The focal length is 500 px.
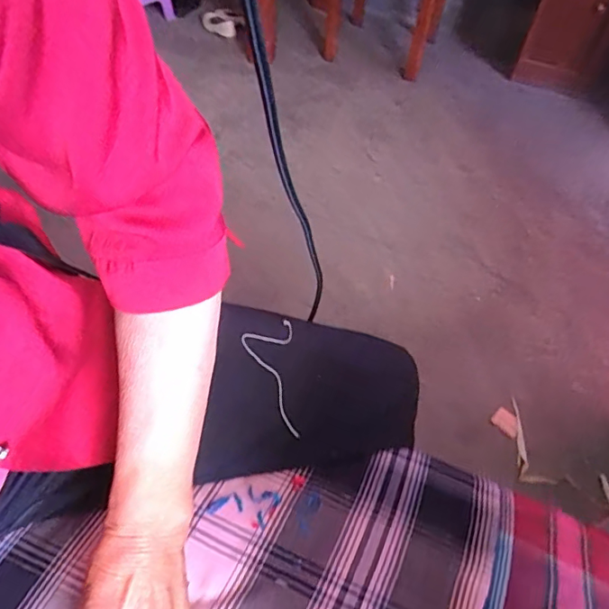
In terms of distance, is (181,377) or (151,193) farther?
(181,377)

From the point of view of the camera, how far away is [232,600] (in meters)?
0.390

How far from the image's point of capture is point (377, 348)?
54.9 cm

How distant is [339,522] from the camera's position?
42.6 cm

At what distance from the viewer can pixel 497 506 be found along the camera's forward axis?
46.4 cm

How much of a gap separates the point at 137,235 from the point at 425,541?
13.27 inches

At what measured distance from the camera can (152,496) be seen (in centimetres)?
33.2

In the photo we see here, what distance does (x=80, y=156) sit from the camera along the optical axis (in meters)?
0.245

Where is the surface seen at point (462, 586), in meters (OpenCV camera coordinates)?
(0.126, 0.224, 0.401)

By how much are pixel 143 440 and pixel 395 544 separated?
0.233 m

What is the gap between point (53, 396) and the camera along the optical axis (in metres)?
0.331

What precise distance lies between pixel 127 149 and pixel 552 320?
47.55 inches

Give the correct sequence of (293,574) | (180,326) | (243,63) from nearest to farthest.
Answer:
(180,326) < (293,574) < (243,63)

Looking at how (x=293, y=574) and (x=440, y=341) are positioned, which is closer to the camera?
(x=293, y=574)

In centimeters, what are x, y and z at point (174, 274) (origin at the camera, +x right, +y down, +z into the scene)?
(-8.0, -1.8, 30.9)

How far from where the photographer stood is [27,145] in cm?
23.6

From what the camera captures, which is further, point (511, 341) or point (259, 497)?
point (511, 341)

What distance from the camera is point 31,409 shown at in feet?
1.032

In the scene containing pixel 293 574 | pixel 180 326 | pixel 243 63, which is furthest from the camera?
pixel 243 63

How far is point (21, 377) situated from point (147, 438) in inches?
3.34

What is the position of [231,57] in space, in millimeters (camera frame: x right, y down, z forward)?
(-266, -907, 1852)

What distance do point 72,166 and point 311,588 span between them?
34.7 cm

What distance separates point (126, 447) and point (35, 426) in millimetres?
58
